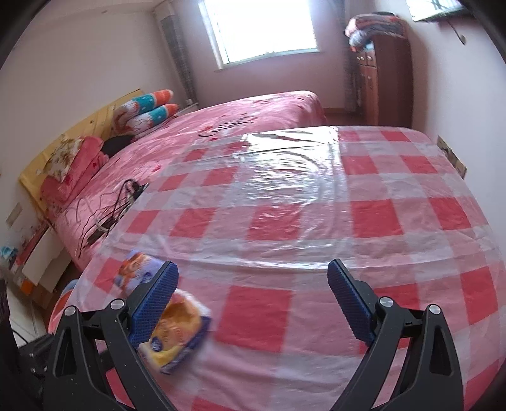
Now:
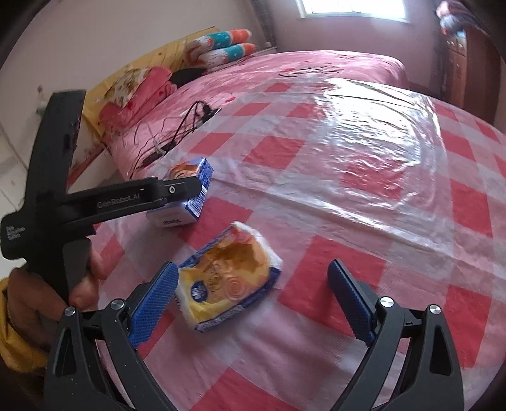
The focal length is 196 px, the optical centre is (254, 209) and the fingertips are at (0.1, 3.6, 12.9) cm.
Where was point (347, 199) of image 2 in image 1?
[253, 251]
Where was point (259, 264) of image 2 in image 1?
[192, 316]
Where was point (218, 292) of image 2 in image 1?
[169, 341]
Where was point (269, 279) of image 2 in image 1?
[203, 325]
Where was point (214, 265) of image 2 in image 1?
[162, 323]
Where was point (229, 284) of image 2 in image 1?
[175, 334]
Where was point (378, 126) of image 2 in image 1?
[278, 176]
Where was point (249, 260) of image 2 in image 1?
[185, 314]
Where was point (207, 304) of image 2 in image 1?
[164, 352]
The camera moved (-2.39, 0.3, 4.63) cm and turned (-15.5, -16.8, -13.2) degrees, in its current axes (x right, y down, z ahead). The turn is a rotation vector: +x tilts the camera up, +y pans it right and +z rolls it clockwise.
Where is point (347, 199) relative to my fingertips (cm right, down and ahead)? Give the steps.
Same point in image 1: (253, 251)
Lens distortion: too large to triangulate
Depth by eye ≈ 14.6 cm
Right of the camera ≈ 7.5 cm
Down from the camera ≈ -0.8 cm
Offset = (right, down, depth) - fingertips = (7.5, -0.8, 14.6) - (0.1, 3.6, 12.9) = (7.4, -4.4, 1.7) cm
Would the fingertips close on that exact spot? no
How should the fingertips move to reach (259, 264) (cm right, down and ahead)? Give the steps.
Same point in image 1: (192, 316)
Lens distortion: too large to triangulate
Depth by eye ≈ 12.1 cm
Right of the camera = (x - centre x) × depth / focal length = (259 - 254) × 12.1 / 196 = 0.3 cm
Down from the camera = (y - centre y) × depth / focal length = (264 - 209) × 12.1 / 196 = 3.4 cm
Offset = (right, down, depth) - fingertips = (0.3, 3.4, 12.1) - (0.1, 3.6, 12.9) = (0.2, -0.2, -0.8) cm
Would the fingertips close on that exact spot? yes
